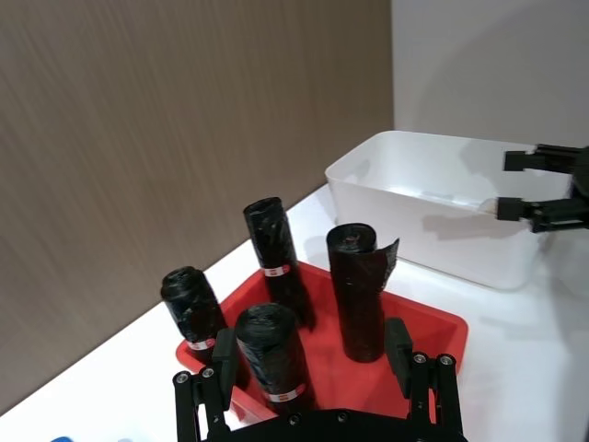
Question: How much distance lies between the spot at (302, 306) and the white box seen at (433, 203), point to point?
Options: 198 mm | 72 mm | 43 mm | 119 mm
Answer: 198 mm

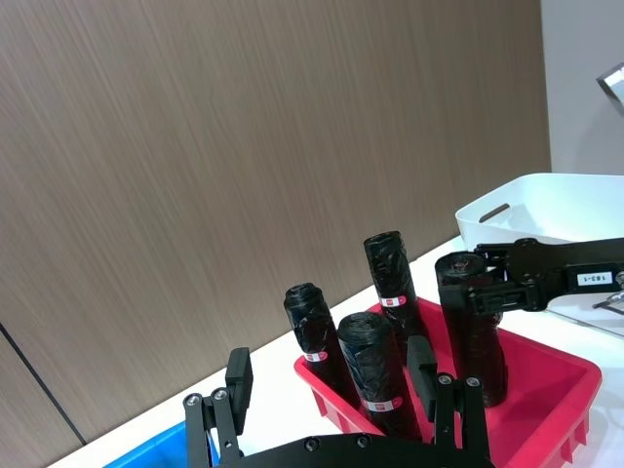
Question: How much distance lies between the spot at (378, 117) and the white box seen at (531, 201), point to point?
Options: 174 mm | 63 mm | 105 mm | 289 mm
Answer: 289 mm

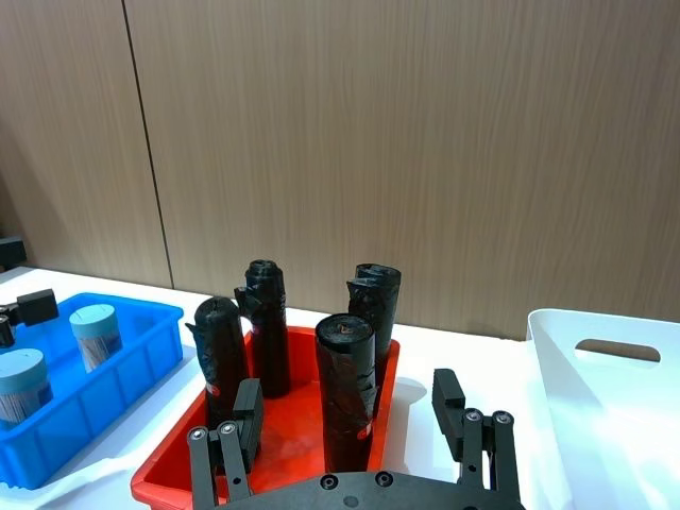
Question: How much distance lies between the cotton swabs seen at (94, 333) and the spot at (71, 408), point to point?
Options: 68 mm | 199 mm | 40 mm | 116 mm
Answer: 116 mm

